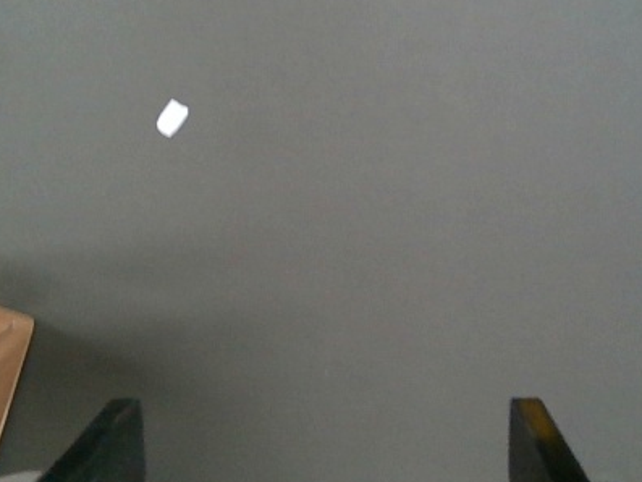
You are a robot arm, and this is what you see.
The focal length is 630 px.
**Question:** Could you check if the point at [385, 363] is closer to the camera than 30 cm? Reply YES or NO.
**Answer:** NO

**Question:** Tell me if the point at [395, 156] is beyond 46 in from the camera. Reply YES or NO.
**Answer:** NO

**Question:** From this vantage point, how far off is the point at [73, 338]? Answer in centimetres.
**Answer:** 62.4 cm

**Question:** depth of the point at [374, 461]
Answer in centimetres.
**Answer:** 67.2 cm

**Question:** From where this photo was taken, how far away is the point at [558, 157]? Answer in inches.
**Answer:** 22.9 in

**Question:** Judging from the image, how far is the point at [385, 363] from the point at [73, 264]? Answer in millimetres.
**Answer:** 317 mm

